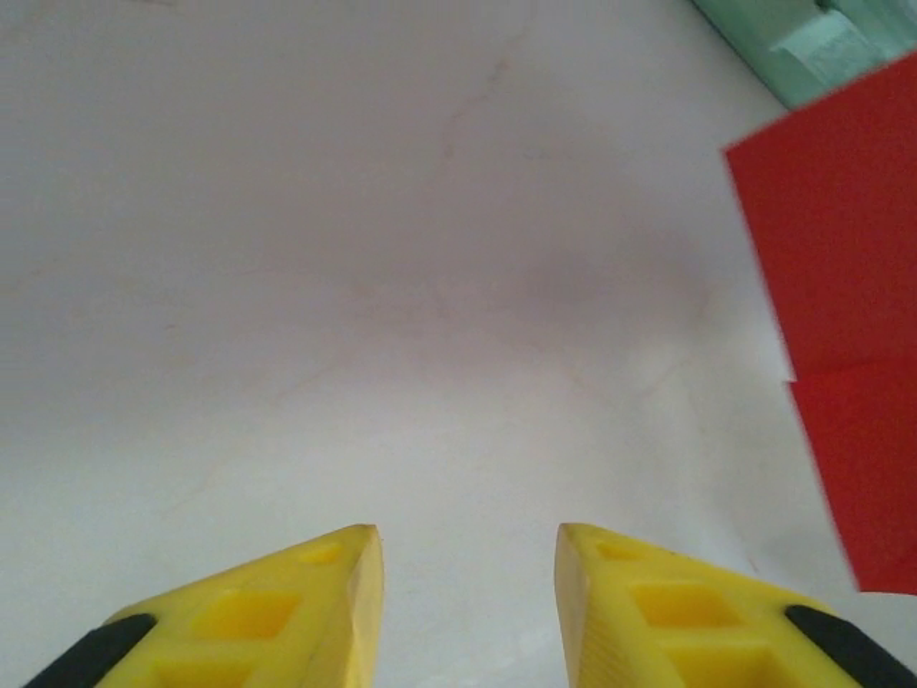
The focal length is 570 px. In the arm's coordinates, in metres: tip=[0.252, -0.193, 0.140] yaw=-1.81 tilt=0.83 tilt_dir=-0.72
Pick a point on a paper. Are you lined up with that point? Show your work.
Paper: pixel (846, 287)
Going straight down, the gripper lands at: (313, 523)
Gap right in the picture ≈ 0.177 m
Gap up in the picture ≈ 0.083 m
Picture right, in the arm's axes = (cos(yaw), sin(yaw)) = (cos(-1.81), sin(-1.81)) = (-0.237, -0.972)
Picture up, in the arm's axes = (-sin(yaw), cos(yaw)) = (0.972, -0.237)
Move = gap right · picture right + gap up · picture up = 0.177 · (-0.237, -0.972) + 0.083 · (0.972, -0.237) = (0.039, -0.192) m
Goal = tip + move = (0.252, -0.193) + (0.039, -0.192) = (0.291, -0.385) m
Distance to move = √(0.039² + (-0.192)²) = 0.196 m
Lined up (within 0.02 m)? 0.196 ≥ 0.02, so no
